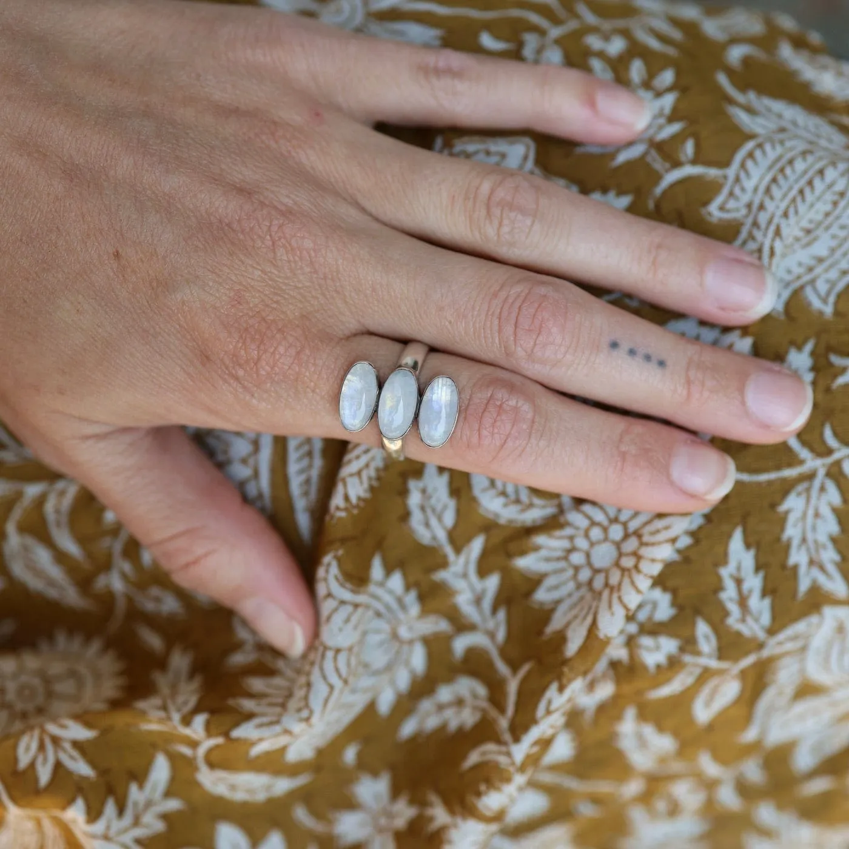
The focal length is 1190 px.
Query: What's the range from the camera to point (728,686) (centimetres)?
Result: 23.3 cm, roughly.
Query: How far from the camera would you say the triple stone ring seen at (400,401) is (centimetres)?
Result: Its depth is about 21.3 cm.
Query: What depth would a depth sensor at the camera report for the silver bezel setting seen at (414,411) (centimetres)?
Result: Looks like 21.4 cm.
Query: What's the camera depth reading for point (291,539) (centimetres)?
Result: 25.0 cm, roughly.
